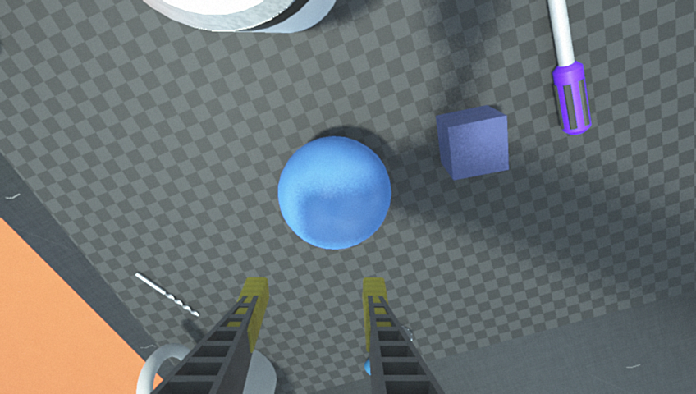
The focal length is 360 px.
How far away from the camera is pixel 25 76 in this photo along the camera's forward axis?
0.732 feet

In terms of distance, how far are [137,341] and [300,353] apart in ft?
0.466

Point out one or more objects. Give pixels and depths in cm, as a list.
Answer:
- ball (334, 192): 18.3 cm
- block (473, 141): 20.4 cm
- screwdriver (568, 75): 20.6 cm

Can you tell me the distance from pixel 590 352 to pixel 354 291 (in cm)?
21.6

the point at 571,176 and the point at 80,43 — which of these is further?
the point at 571,176

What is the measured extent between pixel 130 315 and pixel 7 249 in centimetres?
138.7

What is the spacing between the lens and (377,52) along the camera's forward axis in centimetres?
21.6

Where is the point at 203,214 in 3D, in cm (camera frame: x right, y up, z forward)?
(-10.5, -1.3, 26.1)

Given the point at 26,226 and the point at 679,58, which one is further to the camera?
the point at 26,226

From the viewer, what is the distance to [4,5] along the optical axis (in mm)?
207

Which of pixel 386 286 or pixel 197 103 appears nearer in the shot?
pixel 197 103

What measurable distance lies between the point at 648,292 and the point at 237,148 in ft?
1.090

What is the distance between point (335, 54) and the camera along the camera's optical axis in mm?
216

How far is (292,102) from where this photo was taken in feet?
0.748

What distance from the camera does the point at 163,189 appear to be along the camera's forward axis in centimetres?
25.3

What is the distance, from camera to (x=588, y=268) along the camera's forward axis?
10.91 inches

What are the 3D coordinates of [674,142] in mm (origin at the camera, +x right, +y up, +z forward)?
(213, 36, 236)

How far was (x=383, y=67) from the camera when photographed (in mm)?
219
